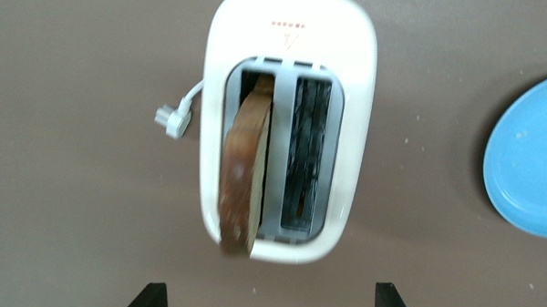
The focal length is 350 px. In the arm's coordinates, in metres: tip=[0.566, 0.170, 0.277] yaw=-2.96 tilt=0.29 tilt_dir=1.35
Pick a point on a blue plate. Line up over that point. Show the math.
Blue plate: pixel (533, 157)
Spot straight below the gripper: (301, 174)
Gap right in the image ≈ 0.257 m
Gap up in the image ≈ -0.030 m (measured parallel to the ground, though from here the point appears above the landing spot)
Image right, in the arm's axes = (cos(yaw), sin(yaw)) = (cos(-2.96), sin(-2.96)) = (-0.984, -0.181)
Image up, in the arm's axes = (-sin(yaw), cos(yaw)) = (0.181, -0.984)
Move = gap right * image right + gap up * image up = 0.257 * (-0.984, -0.181) + (-0.030) * (0.181, -0.984) = (-0.258, -0.017) m
New position = tip + move = (0.566, 0.170) + (-0.258, -0.017) = (0.308, 0.153) m
Distance to move = sqrt((-0.258)^2 + (-0.017)^2) = 0.259 m
Lined up before the move (within 0.02 m)? 0.259 >= 0.02, so no
